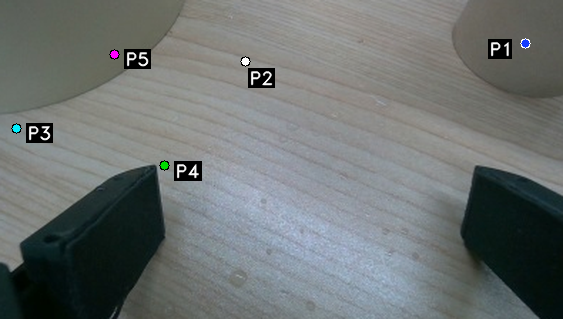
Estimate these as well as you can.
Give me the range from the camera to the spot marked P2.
around 12.7 cm
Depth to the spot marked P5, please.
around 11.9 cm
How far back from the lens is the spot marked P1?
around 10.2 cm
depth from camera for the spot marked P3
around 11.5 cm
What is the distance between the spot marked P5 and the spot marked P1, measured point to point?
around 14.7 cm
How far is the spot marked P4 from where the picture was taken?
around 10.8 cm
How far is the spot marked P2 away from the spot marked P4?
around 5.4 cm
